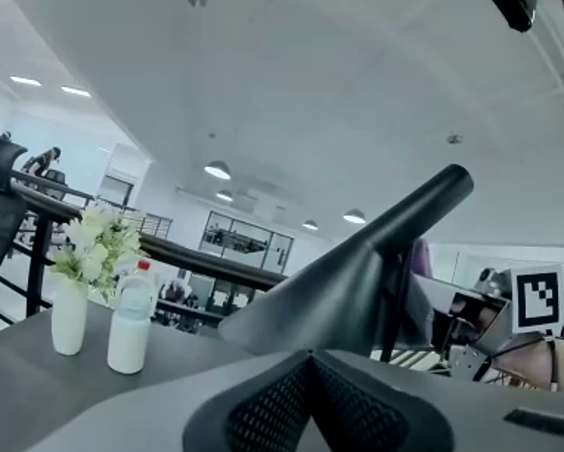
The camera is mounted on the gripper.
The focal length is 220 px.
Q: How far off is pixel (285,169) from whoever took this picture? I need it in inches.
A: 202.4in
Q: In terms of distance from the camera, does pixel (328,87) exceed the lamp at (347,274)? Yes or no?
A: yes
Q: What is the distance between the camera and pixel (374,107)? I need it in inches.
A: 112.3in
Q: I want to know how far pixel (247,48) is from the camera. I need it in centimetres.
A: 251.6cm
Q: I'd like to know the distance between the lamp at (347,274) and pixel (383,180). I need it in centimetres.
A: 480.3cm
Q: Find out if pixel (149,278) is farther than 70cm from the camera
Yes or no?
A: no
